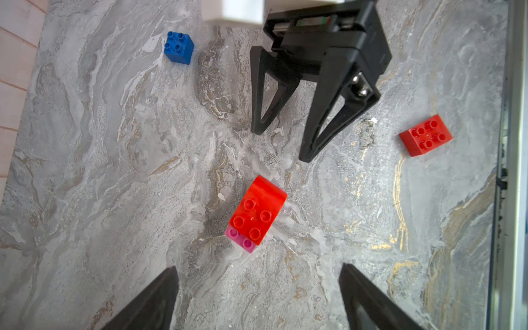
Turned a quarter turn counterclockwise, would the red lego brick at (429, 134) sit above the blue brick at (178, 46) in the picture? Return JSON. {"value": "yes"}
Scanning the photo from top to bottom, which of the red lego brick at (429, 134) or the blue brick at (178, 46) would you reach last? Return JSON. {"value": "the red lego brick"}
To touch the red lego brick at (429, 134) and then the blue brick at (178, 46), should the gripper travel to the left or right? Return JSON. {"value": "left"}
